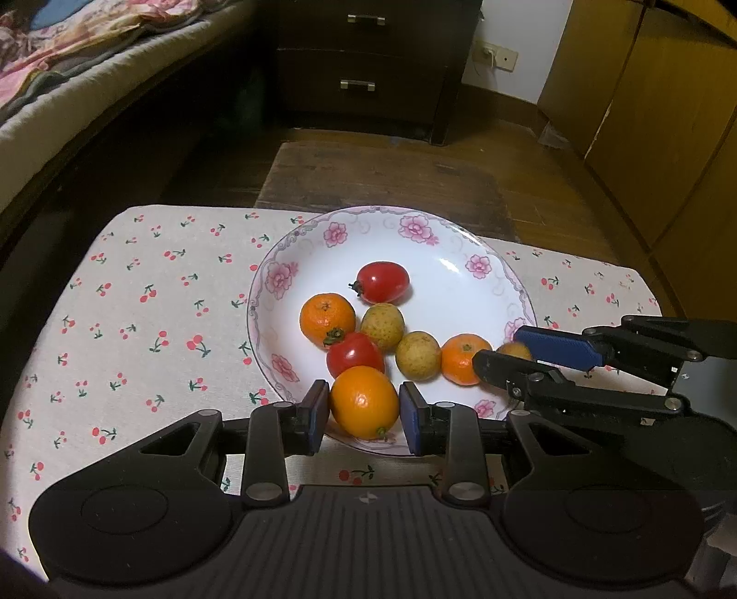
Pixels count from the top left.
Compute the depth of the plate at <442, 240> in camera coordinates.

262 mm

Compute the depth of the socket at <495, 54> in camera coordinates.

966 mm

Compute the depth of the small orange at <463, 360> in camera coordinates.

195 mm

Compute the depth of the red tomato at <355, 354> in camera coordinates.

177 mm

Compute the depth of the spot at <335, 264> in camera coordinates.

251 mm

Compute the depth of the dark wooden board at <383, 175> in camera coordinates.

369 mm

